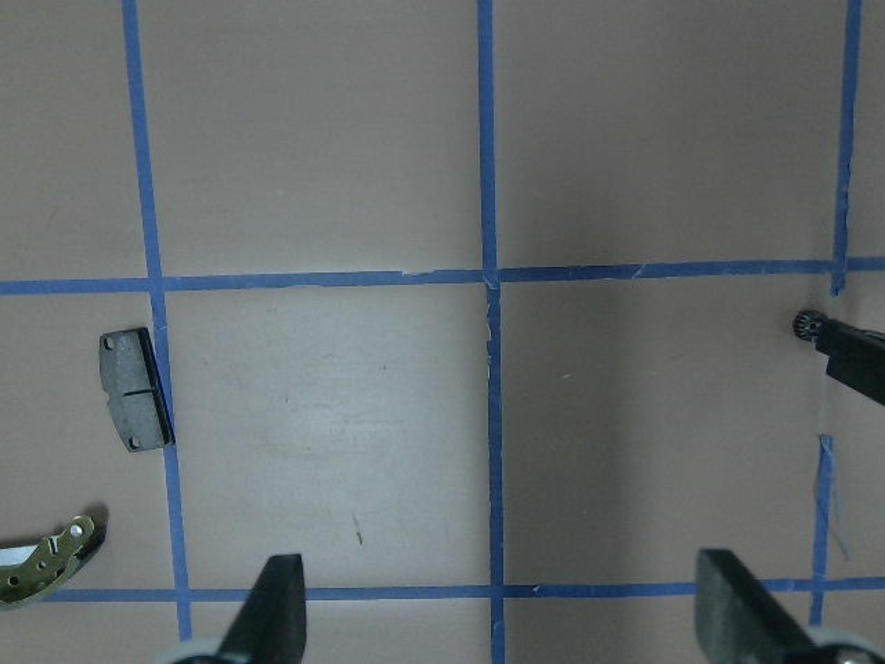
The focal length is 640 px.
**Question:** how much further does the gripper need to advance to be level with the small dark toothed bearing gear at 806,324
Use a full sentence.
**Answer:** The small dark toothed bearing gear at 806,324 lies ahead of the gripper tips, along the gripper axis, by 29.4 cm.

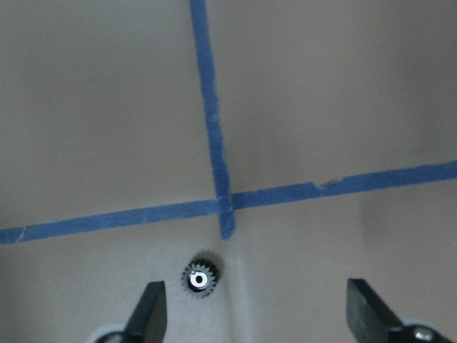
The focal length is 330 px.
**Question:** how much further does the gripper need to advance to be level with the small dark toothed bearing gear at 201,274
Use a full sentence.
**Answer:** The small dark toothed bearing gear at 201,274 lies ahead of the gripper tips, along the gripper axis, by 4.6 cm.

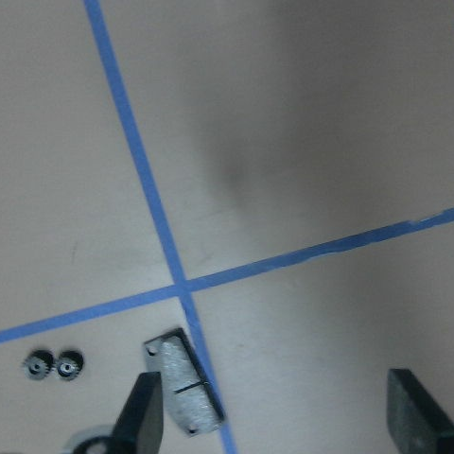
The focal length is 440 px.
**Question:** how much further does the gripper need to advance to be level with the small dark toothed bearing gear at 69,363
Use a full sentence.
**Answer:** The small dark toothed bearing gear at 69,363 lies ahead of the gripper tips, along the gripper axis, by 17.5 cm.

